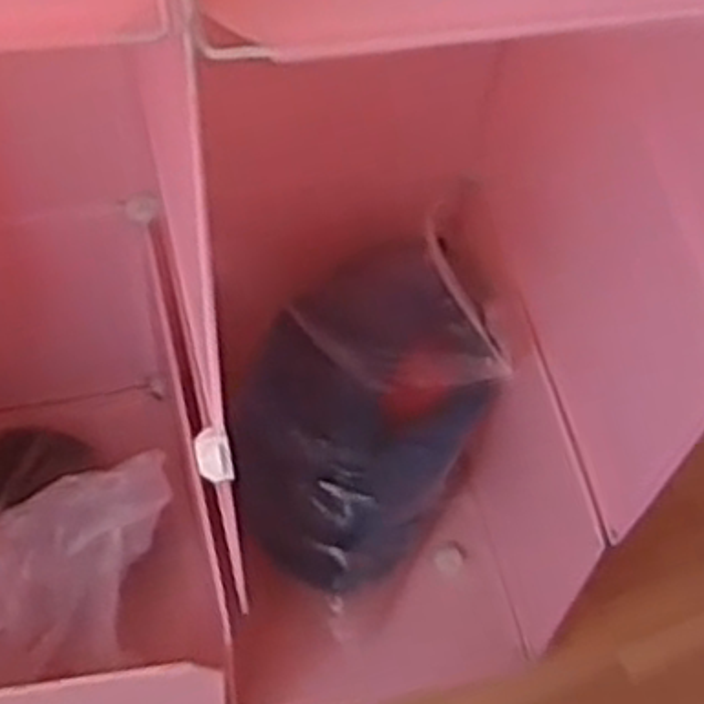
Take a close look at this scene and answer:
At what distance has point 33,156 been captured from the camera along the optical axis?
1239mm

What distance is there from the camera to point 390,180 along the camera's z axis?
1.342m

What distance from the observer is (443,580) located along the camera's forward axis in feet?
5.005

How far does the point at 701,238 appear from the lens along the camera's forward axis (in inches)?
32.96

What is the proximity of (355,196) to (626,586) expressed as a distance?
0.567 meters

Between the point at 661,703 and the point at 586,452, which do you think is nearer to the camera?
the point at 586,452

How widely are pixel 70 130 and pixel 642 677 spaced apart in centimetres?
91.7

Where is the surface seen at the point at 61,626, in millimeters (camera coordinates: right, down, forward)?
(-307, 290, 1280)

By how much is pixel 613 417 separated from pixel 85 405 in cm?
66.5

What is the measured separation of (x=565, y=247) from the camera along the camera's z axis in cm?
112.0

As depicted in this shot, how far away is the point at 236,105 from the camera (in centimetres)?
134.1

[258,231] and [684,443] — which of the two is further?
[258,231]

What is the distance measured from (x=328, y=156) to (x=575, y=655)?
669 mm

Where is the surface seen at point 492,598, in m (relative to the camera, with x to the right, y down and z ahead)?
(0.176, 0.309, 1.503)

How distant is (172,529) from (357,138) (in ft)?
1.569

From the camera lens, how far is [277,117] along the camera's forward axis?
1.339 metres

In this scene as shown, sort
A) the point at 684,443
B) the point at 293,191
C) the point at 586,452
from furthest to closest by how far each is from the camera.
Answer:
the point at 293,191, the point at 586,452, the point at 684,443

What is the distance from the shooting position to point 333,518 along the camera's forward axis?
137.7cm

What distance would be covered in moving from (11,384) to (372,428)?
0.432 meters

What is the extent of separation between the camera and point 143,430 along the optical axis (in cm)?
149.1

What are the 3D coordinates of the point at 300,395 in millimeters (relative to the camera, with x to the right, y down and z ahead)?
(-56, 50, 1353)

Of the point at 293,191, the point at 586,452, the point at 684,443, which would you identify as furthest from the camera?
the point at 293,191
